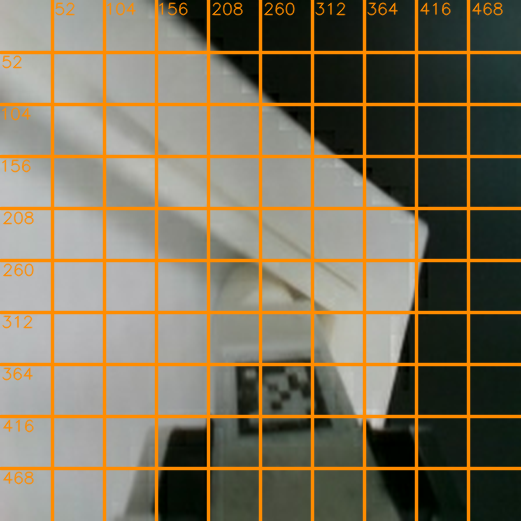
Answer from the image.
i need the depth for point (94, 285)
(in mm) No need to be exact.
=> 134 mm.
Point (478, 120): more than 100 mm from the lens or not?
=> Yes.
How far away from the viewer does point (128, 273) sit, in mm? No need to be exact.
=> 136 mm.
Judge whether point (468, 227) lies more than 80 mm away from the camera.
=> Yes.
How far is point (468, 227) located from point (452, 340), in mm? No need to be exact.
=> 29 mm.
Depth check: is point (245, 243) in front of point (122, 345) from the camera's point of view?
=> Yes.
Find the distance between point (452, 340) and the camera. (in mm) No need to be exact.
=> 166 mm.
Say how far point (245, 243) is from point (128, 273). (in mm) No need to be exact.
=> 48 mm.
